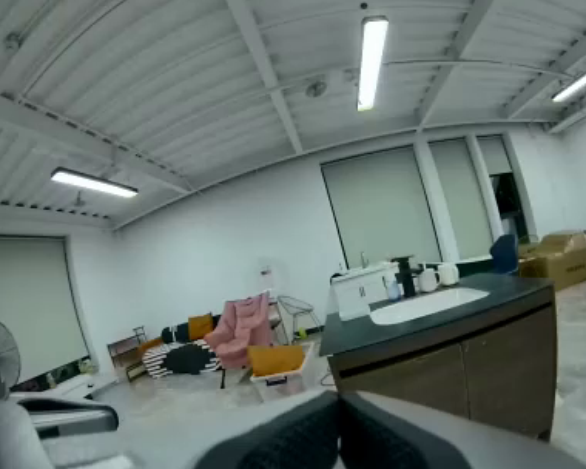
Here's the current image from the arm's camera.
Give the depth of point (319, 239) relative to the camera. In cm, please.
Approximately 356.6 cm.
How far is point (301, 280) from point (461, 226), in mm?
Straight line: 2774 mm.
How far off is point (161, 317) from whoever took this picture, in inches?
Close to 154.5 in.
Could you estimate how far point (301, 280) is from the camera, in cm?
I'd estimate 352.2 cm.
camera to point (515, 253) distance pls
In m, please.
The depth is 1.829 m.
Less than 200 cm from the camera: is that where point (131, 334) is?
No.
